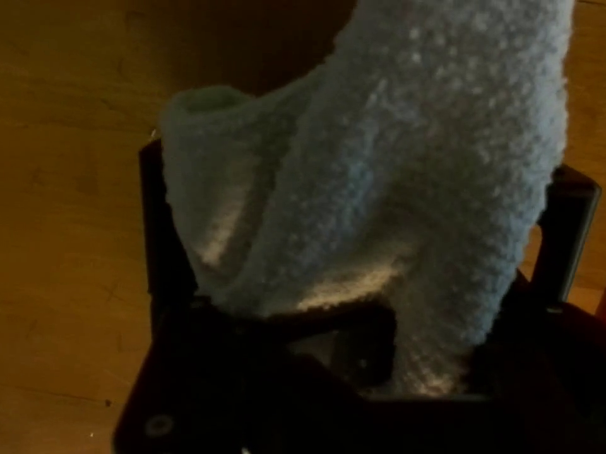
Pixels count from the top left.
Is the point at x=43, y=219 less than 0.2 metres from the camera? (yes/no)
No

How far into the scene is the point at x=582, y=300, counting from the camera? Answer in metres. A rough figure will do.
0.30 metres

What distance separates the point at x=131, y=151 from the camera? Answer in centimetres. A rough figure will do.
28 centimetres

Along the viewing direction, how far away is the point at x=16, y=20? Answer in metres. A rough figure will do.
0.25 metres

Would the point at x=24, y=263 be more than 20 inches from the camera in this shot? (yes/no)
No

